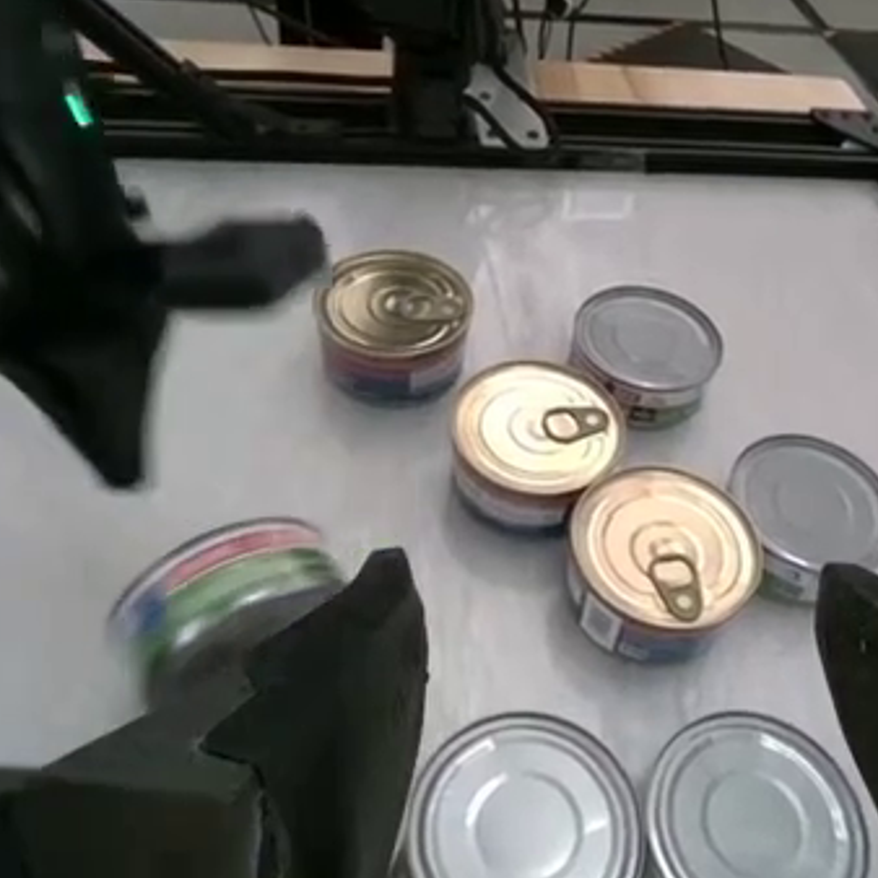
### With the gold-lidded tin located at (x=663, y=546) as the reference, is the silver-lidded tin located at (x=648, y=349) down or up on screen?
A. up
B. down
A. up

### To bring the grey-lidded tin located at (x=757, y=835) into line with the stationary gripper, toward which side of the picture should it be moved?
A. left
B. right
A. left

### Would the silver-lidded tin located at (x=648, y=349) be to the left of the fingers in this picture?
A. Yes
B. No
B. No

### Would a robot that picked up the silver-lidded tin located at (x=648, y=349) and carried it to the grey-lidded tin located at (x=757, y=835) need to move it farther from the camera or closer to the camera?
A. farther
B. closer
B. closer

### So, is the gold-lidded tin located at (x=663, y=546) currently left of my fingers?
A. No
B. Yes
A. No

